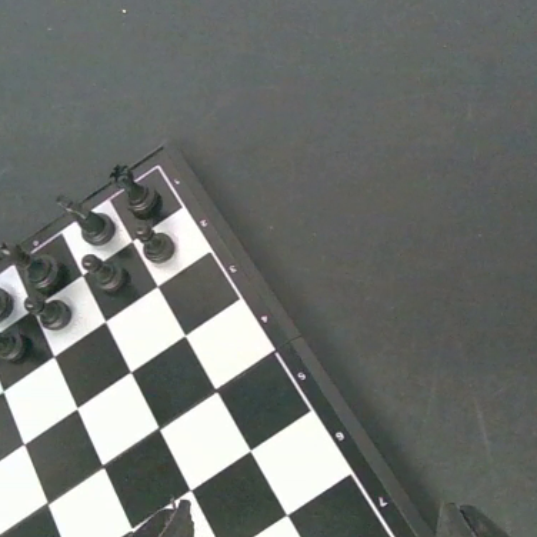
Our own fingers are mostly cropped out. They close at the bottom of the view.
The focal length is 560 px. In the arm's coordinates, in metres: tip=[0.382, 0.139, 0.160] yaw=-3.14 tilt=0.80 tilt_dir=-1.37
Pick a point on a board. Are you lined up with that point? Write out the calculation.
Board: pixel (180, 389)
Spot straight below the gripper: (380, 532)
Error right in the picture ≈ -0.090 m
Error up in the picture ≈ 0.062 m
Picture right, in the arm's axes = (cos(yaw), sin(yaw)) = (cos(-3.14), sin(-3.14)) = (-1.000, -0.002)
Picture up, in the arm's axes = (-sin(yaw), cos(yaw)) = (0.002, -1.000)
Move = error right · picture right + error up · picture up = -0.090 · (-1.000, -0.002) + 0.062 · (0.002, -1.000) = (0.090, -0.062) m
Target = tip + move = (0.382, 0.139) + (0.090, -0.062) = (0.472, 0.077) m
Length of the move = √(0.090² + (-0.062)²) = 0.109 m
Lined up (within 0.02 m)? 0.109 ≥ 0.02, so no
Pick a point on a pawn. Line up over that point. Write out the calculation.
Pawn: pixel (53, 314)
Spot straight below the gripper: (380, 532)
Error right in the picture ≈ -0.157 m
Error up in the picture ≈ 0.100 m
Picture right, in the arm's axes = (cos(yaw), sin(yaw)) = (cos(-3.14), sin(-3.14)) = (-1.000, -0.002)
Picture up, in the arm's axes = (-sin(yaw), cos(yaw)) = (0.002, -1.000)
Move = error right · picture right + error up · picture up = -0.157 · (-1.000, -0.002) + 0.100 · (0.002, -1.000) = (0.157, -0.100) m
Target = tip + move = (0.382, 0.139) + (0.157, -0.100) = (0.539, 0.039) m
Length of the move = √(0.157² + (-0.100)²) = 0.186 m
Lined up already (within 0.02 m)? 0.186 ≥ 0.02, so no
